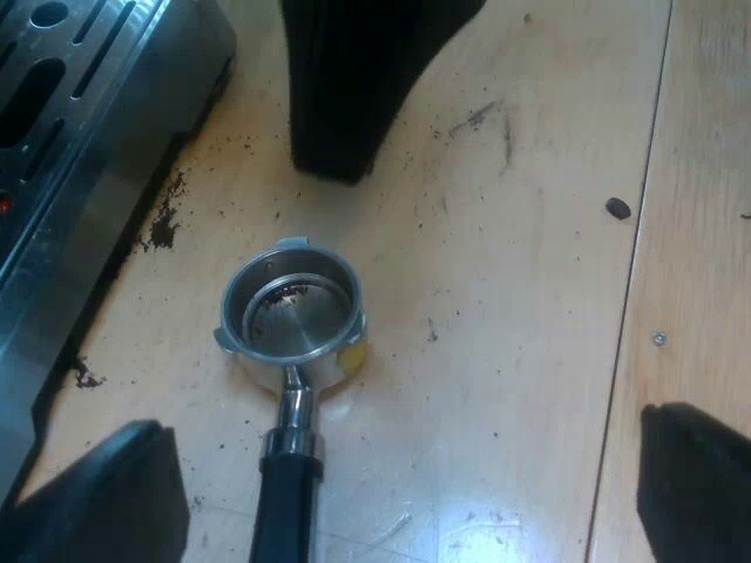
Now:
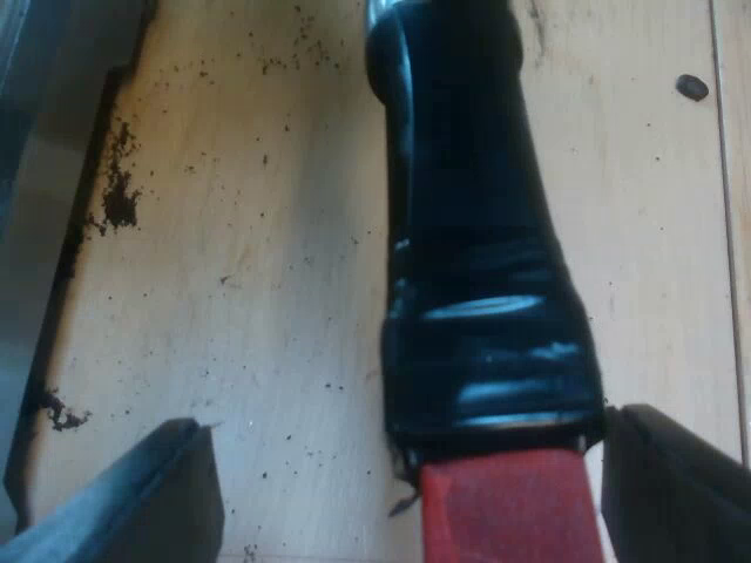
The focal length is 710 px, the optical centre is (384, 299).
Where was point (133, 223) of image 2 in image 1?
[169, 246]
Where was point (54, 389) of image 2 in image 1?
[84, 357]
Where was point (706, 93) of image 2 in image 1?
[629, 214]
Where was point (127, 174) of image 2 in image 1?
[173, 210]
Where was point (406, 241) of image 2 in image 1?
moved
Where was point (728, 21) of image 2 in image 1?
[660, 162]
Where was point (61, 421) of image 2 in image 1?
[83, 381]
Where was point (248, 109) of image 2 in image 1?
[273, 176]
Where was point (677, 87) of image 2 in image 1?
[607, 206]
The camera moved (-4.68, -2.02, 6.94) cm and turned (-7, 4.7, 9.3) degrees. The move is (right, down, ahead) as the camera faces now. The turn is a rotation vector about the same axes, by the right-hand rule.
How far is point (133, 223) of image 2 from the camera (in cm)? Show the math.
In image 1: (169, 246)
Lens distortion: small
Without the rotation = (169, 246) rotated by (7, -4.7, -9.3) degrees = (87, 197)
Parallax in x = 87 - 133 = -46 px
Pixels from centre = 87 - 384 = -297 px
Depth = (focal length * move right - pixels from centre * move ahead) / parallax = (710 * (-4.68) - (-297) * 6.94) / (-46) = (-3322.8 - (-2061.18)) / (-46) = -1261.62 / (-46) = 27.4 cm
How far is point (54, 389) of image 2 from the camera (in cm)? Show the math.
In image 1: (84, 357)
Lens distortion: small
Without the rotation = (84, 357) rotated by (7, -4.7, -9.3) degrees = (22, 325)
Parallax in y = 325 - 389 = -64 px
Pixels from centre = 325 - 299 = 26 px
Depth = (focal length * move down - pixels from centre * move ahead) / parallax = (710 * (-2.02) - 26 * 6.94) / (-64) = (-1434.2 - 180.44) / (-64) = -1614.64 / (-64) = 25.2 cm
